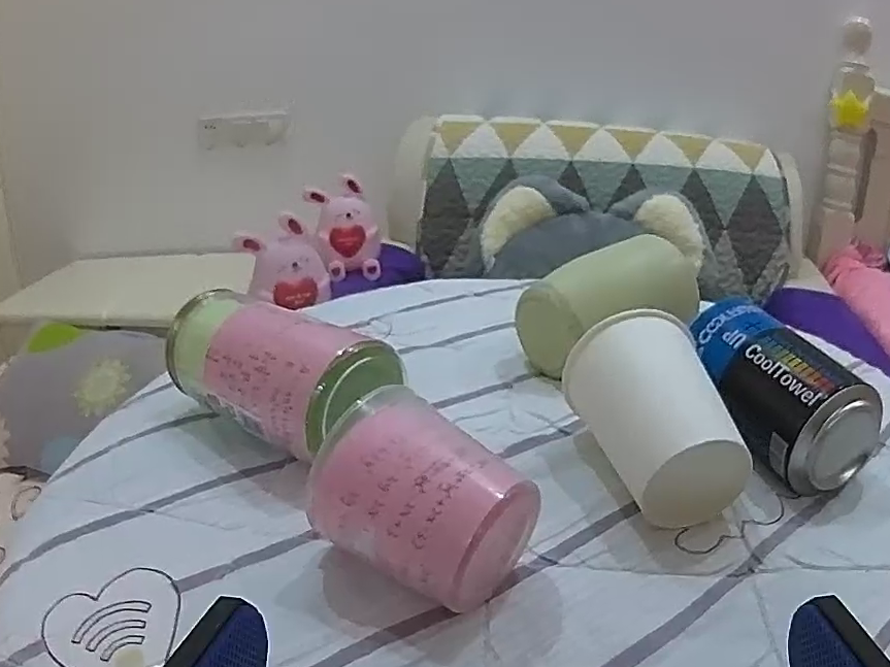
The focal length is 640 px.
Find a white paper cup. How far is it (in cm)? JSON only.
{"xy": [637, 386], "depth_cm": 27.5}
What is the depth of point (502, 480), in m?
0.216
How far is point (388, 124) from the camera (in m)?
1.212
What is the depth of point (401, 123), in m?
1.208
